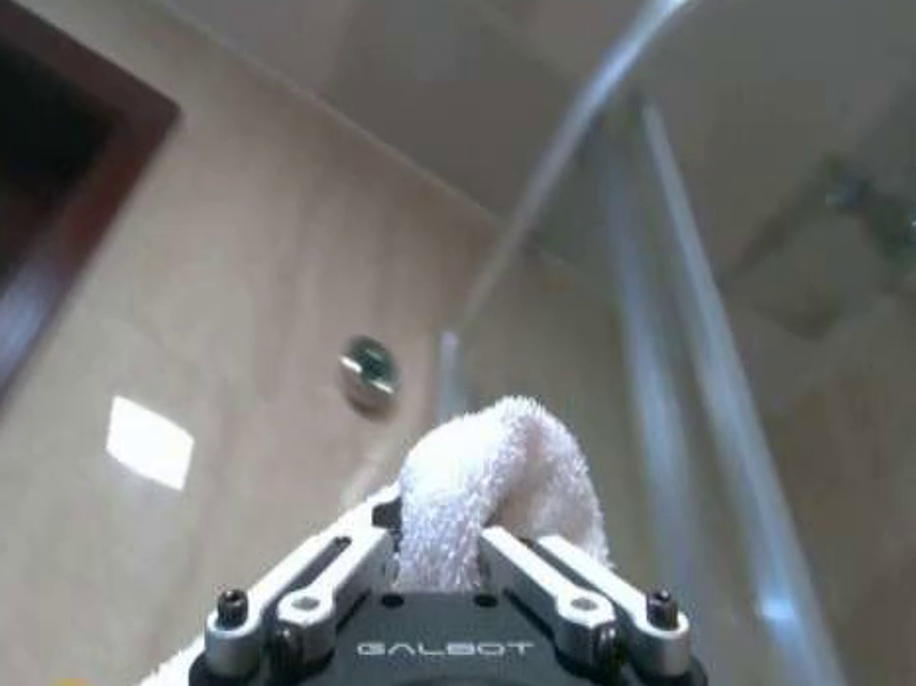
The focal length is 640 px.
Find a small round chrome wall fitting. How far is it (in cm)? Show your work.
Pixel: (370, 370)
Opposite edges: (343, 375), (398, 375)
Apparent size = 398 - 343 = 55 px
True size ≈ 8.2 cm
Depth = focal length * true size / apparent size = 640 * 8.2 / 55 = 95.4 cm
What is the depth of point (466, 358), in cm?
99.0
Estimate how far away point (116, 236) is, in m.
0.88
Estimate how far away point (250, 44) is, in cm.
119.3
